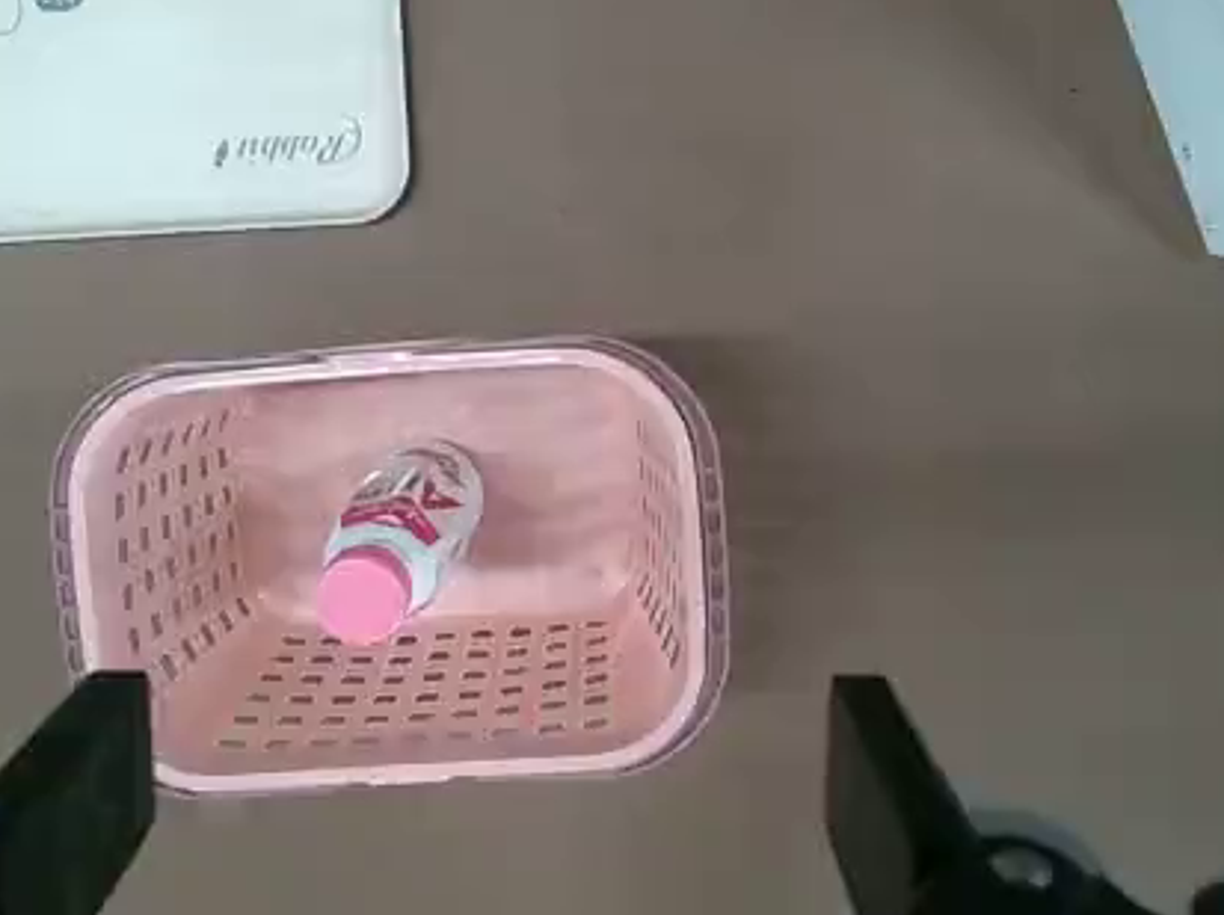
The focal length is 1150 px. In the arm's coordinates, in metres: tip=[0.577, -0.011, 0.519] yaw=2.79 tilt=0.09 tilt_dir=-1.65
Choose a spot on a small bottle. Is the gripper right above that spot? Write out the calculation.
Small bottle: pixel (404, 534)
Where the gripper would land: (580, 369)
Gap right in the picture ≈ -0.074 m
Gap up in the picture ≈ -0.059 m
Picture right, in the arm's axes = (cos(yaw), sin(yaw)) = (cos(2.79), sin(2.79)) = (-0.939, 0.344)
Picture up, in the arm's axes = (-sin(yaw), cos(yaw)) = (-0.344, -0.939)
Move = gap right × picture right + gap up × picture up = -0.074 × (-0.939, 0.344) + (-0.059) × (-0.344, -0.939) = (0.090, 0.030) m
New position = tip + move = (0.577, -0.011) + (0.090, 0.030) = (0.667, 0.019) m
Length of the move = √(0.090² + 0.030²) = 0.095 m
Lined up (within 0.02 m)? 0.095 ≥ 0.02, so no
